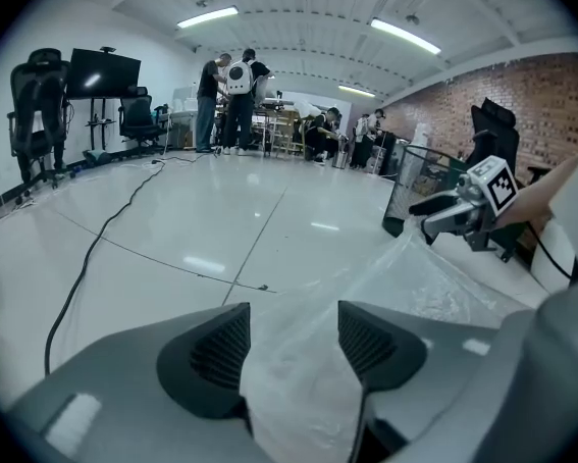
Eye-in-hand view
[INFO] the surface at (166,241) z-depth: 270 mm
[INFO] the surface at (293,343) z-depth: 153 mm
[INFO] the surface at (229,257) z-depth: 263 mm
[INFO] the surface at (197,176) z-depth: 736 mm
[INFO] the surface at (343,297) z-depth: 215 mm
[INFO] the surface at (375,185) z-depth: 1498 mm
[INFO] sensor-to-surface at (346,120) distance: 4951 mm
